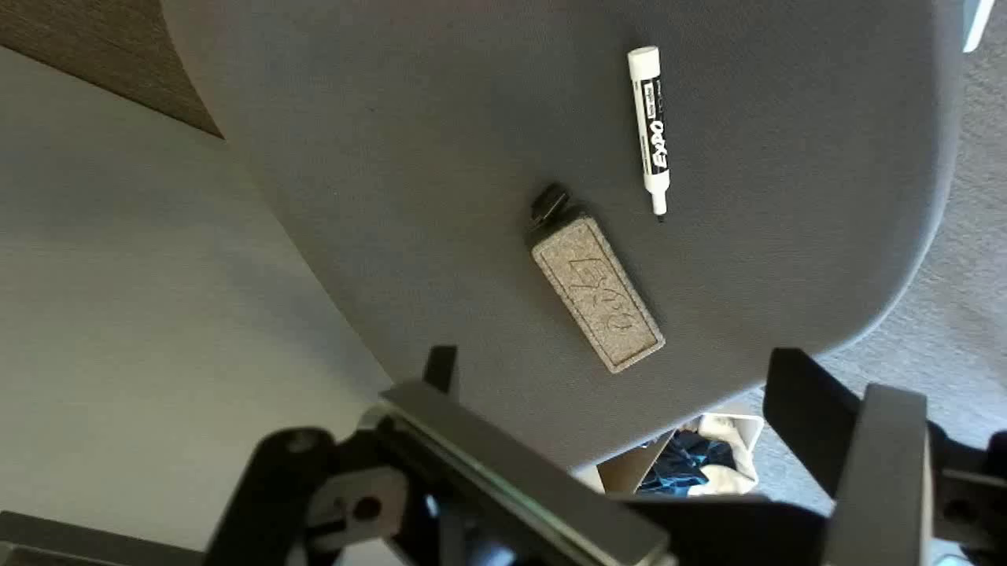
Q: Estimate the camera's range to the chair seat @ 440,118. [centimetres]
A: 37.6 cm.
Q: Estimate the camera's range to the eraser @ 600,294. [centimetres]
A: 41.1 cm.
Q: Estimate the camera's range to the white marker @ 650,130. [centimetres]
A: 37.5 cm.
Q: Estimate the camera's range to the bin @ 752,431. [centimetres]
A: 118.4 cm.
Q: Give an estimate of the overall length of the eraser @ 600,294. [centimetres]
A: 14.7 cm.
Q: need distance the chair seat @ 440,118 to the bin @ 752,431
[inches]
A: 41.6 in.
